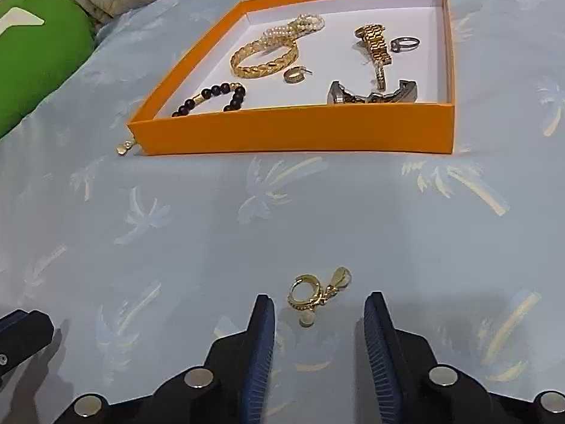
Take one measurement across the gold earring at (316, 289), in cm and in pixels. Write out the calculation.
Real size: about 1.7 cm
Opposite edges: (300, 274), (329, 301)
Size in the image = sqrt((329 - 300)^2 + (301 - 274)^2) = 40 px
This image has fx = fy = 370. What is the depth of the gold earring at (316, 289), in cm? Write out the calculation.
Depth = focal length * real size / size in the image = 370 * 1.7 / 40 = 15.7 cm
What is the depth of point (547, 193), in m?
0.152
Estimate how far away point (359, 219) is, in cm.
16.9
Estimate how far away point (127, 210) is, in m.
0.216
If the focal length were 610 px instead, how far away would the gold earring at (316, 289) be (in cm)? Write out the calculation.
Depth = focal length * real size / size in the image = 610 * 1.7 / 40 = 25.9 cm
